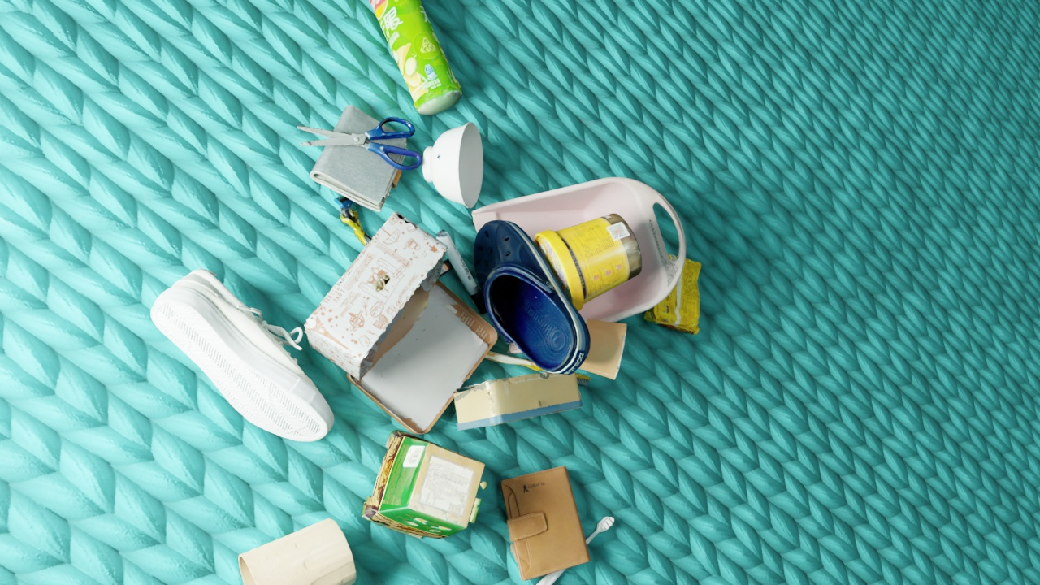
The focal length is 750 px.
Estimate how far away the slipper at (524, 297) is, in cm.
96.9
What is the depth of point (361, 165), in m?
0.98
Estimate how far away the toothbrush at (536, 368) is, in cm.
106.1
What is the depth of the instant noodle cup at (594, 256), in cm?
101.5
